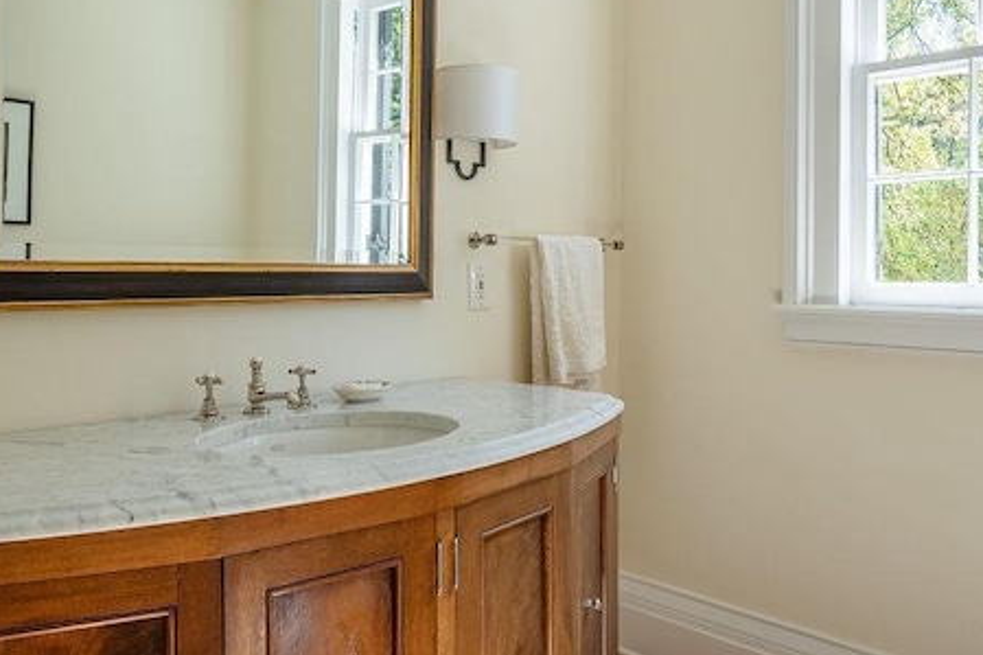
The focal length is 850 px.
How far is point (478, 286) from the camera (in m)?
2.19
